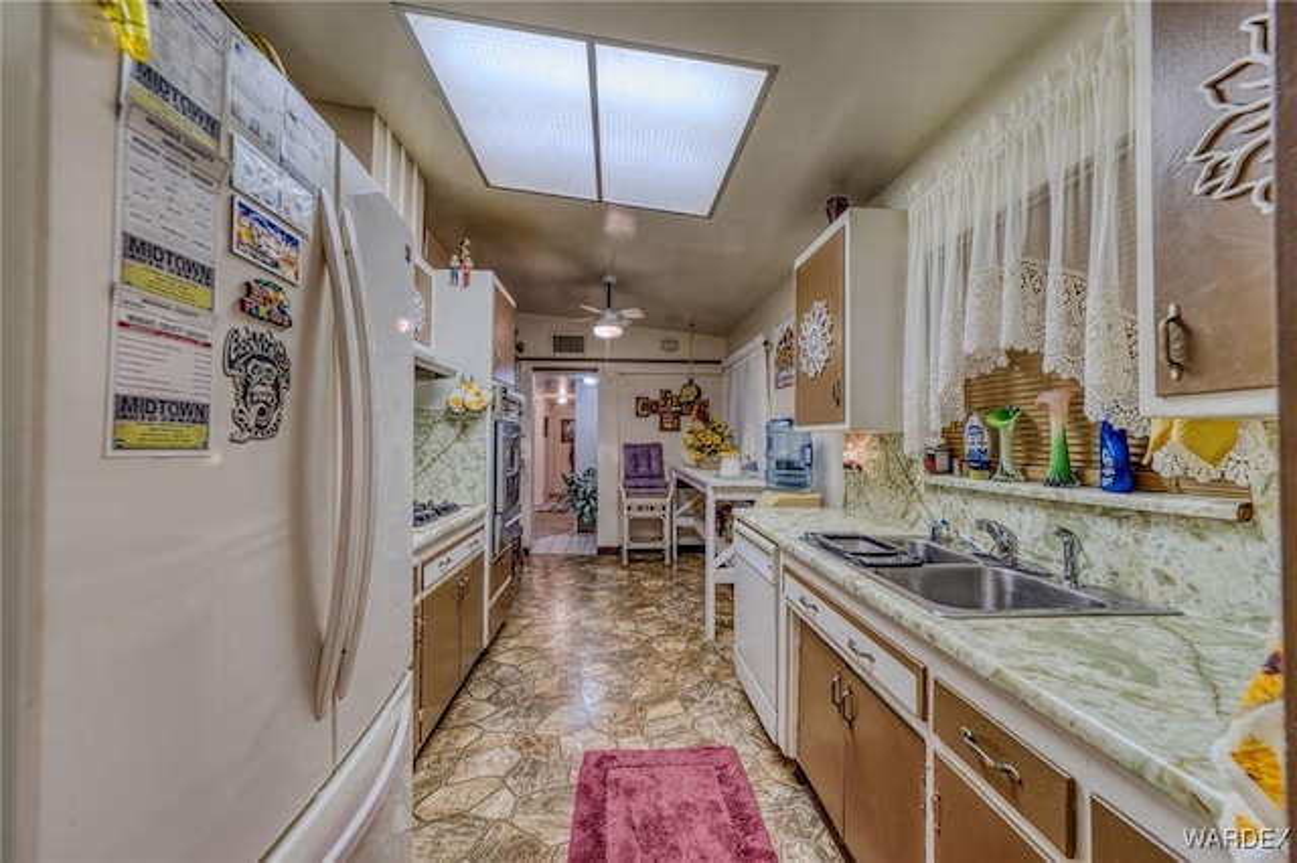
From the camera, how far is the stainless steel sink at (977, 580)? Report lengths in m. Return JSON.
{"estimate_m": 1.29}
